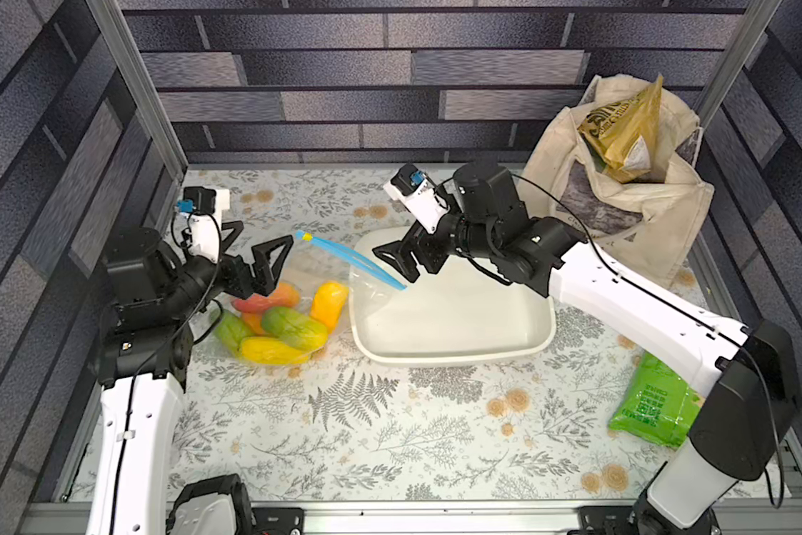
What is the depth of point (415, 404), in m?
0.882
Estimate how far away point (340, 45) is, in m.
1.033
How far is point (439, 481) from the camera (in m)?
0.804
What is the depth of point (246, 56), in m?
1.050
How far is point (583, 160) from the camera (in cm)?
90.6
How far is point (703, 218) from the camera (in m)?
0.909
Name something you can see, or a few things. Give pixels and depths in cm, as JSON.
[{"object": "gold foil snack packet", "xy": [618, 134], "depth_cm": 94.8}]
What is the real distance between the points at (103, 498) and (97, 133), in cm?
72.2
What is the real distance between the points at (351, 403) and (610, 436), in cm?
42.9
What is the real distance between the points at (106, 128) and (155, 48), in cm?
18.7
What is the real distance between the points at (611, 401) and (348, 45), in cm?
81.8
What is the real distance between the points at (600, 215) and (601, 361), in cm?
27.6
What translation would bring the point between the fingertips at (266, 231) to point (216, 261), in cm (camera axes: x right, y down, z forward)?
-3.9, 3.3, -9.1
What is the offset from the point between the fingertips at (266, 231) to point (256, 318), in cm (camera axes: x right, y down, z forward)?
-6.1, 15.6, 16.5
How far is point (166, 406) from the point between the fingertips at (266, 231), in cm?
29.2
